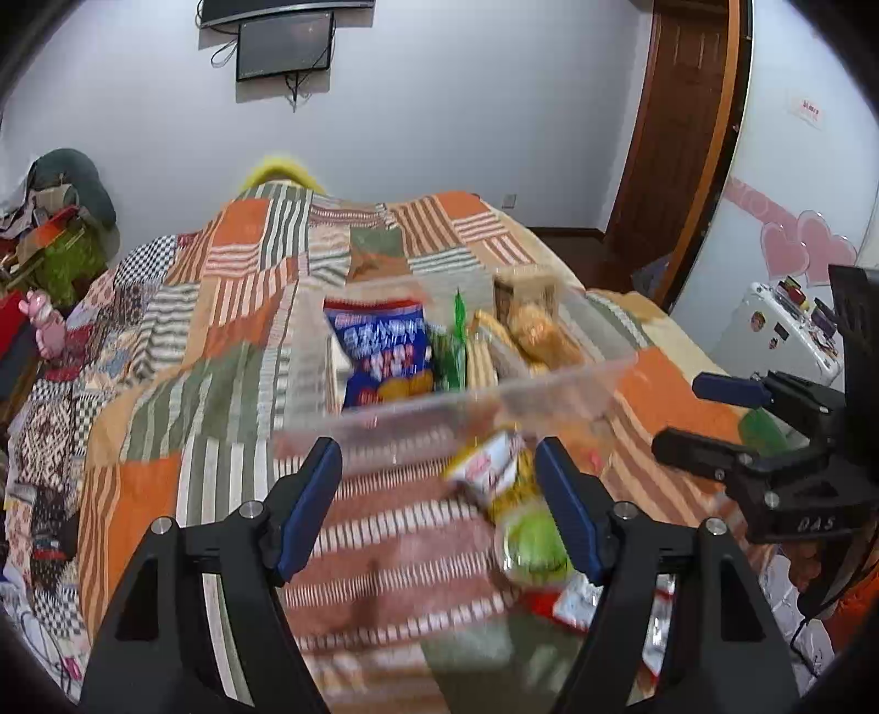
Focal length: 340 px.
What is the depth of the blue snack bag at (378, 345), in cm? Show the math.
True span ≈ 6.1 cm
Opposite edges: (345, 352), (428, 337)
Span in pixels = sqrt((428 - 345)^2 + (352 - 337)^2) = 84 px
Depth = focal length * true span / span in pixels = 340 * 6.1 / 84 = 24.7 cm
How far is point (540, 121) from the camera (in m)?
1.490
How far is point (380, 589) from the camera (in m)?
0.170
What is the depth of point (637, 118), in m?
1.525
